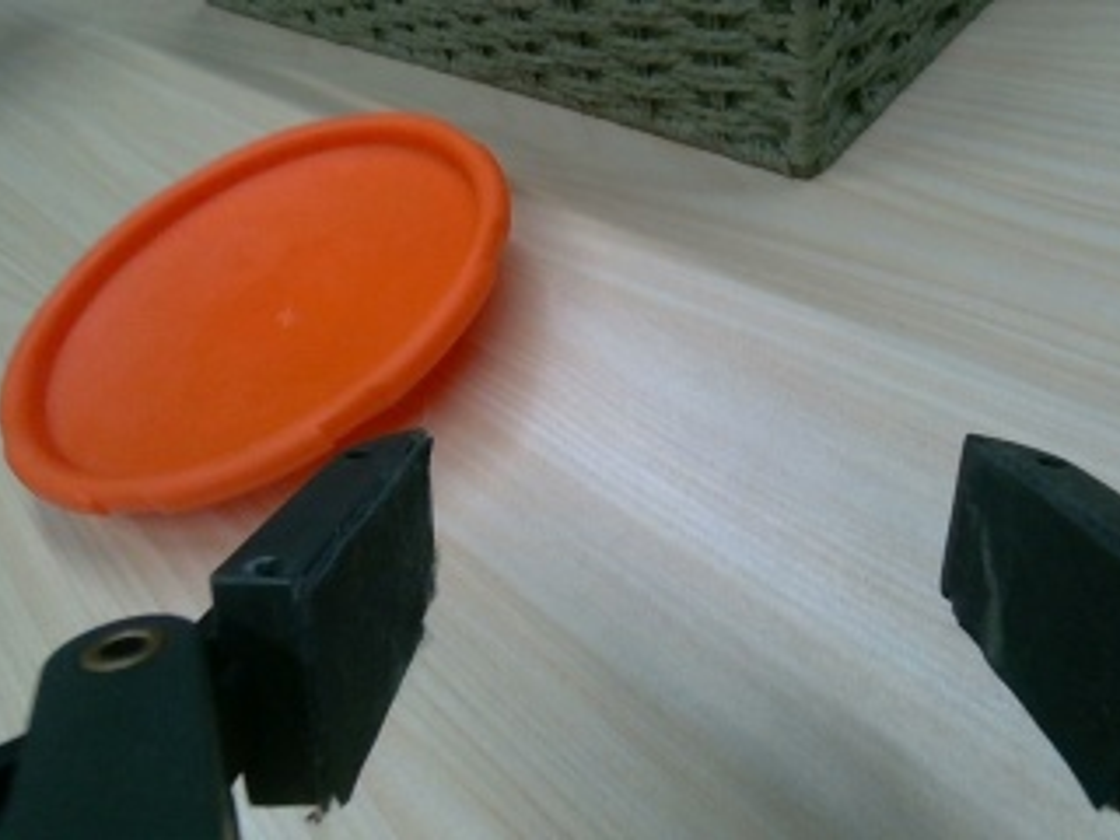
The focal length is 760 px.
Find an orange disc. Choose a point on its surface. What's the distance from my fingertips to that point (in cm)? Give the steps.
Where the fingertips would meet: pixel (675, 464), depth ≈ 11.2 cm
Orange disc: pixel (257, 306), depth ≈ 22.8 cm
Forward = object depth − fingertip depth = 22.8 − 11.2 = 11.6 cm
Right of the fingertips ≈ -11.6 cm
Down from the fingertips ≈ -4.1 cm
Distance = √(forward² + right² + down²) = √(11.6² + (-11.6)² + (-4.1)²) = 16.9 cm
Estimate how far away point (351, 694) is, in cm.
7.2
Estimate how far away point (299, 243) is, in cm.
24.0
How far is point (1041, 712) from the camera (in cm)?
7.9
